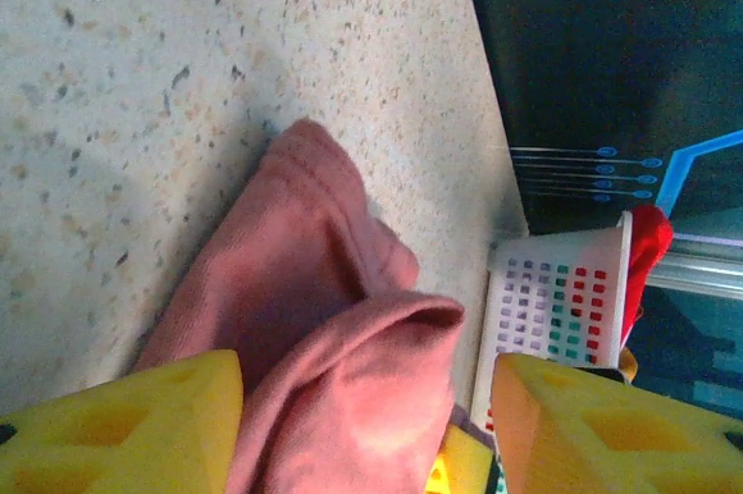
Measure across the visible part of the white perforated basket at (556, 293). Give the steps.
Real size ≈ 10.6 cm
Opposite edges: (486, 312), (621, 328)
Size in the image = √((621 − 486)² + (328 − 312)²) = 136 px
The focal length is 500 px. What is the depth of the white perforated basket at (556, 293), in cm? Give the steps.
Depth = focal length × real size ÷ size in the image = 500 × 10.6 ÷ 136 = 39.0 cm
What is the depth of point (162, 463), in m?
0.060
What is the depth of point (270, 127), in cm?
13.9
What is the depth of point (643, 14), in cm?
30.0
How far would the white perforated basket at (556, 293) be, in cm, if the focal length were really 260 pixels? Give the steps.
Depth = focal length × real size ÷ size in the image = 260 × 10.6 ÷ 136 = 20.3 cm
